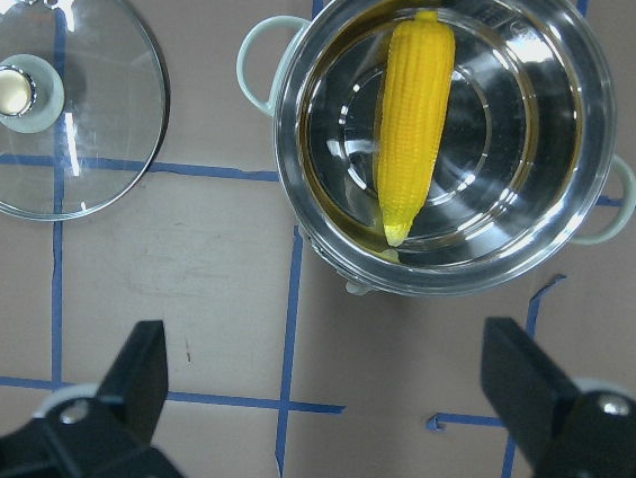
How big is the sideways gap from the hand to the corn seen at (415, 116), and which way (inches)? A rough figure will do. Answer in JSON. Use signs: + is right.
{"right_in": 3}

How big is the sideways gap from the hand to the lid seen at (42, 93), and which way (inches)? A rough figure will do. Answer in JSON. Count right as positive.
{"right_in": -9}

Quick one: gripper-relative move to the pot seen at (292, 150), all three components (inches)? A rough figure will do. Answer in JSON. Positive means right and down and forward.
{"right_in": 0, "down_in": -1, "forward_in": 9}

